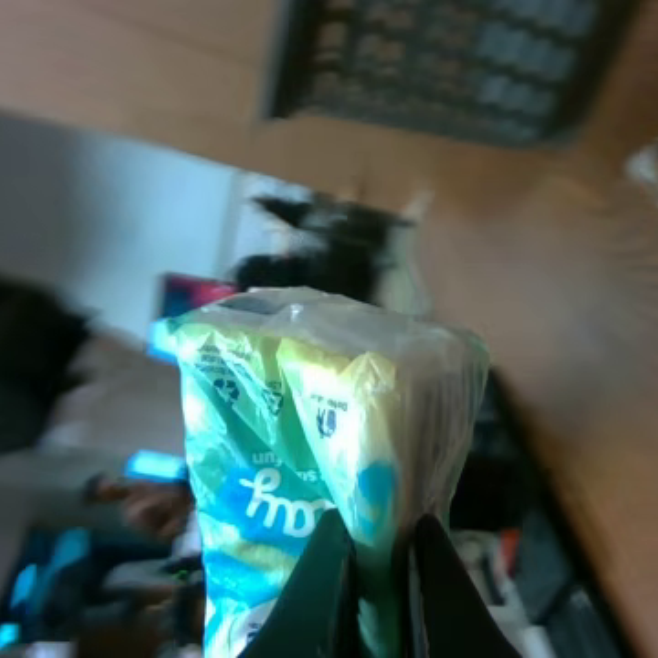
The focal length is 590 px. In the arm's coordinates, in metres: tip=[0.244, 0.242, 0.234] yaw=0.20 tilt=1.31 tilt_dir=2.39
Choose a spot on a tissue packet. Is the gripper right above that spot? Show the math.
Tissue packet: pixel (335, 384)
Spot straight below the gripper: right of the image
Gap right in the image ~ 0.018 m, ignoring height (the point only appears left of the landing spot because of the viewpoint)
Gap up in the image ~ 0.018 m
Image right, in the arm's axes = (cos(yaw), sin(yaw)) = (cos(0.20), sin(0.20)) = (0.980, 0.199)
Image up, in the arm's axes = (-sin(yaw), cos(yaw)) = (-0.199, 0.980)
Move = gap right * image right + gap up * image up = 0.018 * (0.980, 0.199) + 0.018 * (-0.199, 0.980) = (0.014, 0.021) m
Goal = tip + move = (0.244, 0.242) + (0.014, 0.021) = (0.258, 0.263) m
Distance to move = sqrt(0.014**2 + 0.021**2) = 0.025 m
Lined up (within 0.02 m)? 0.025 >= 0.02, so no
